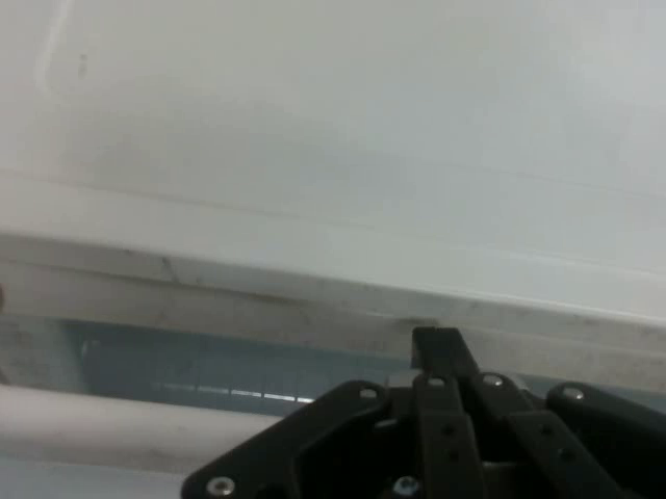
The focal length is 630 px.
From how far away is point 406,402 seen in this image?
0.132 meters

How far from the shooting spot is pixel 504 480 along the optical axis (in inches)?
4.20

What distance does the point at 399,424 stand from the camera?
0.128 metres

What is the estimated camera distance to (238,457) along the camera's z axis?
4.20 inches

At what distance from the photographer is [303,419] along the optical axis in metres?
0.120

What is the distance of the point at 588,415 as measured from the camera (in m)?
0.129

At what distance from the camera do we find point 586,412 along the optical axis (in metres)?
0.129

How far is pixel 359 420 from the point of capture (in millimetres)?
122

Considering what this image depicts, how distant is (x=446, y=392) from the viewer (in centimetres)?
12.9
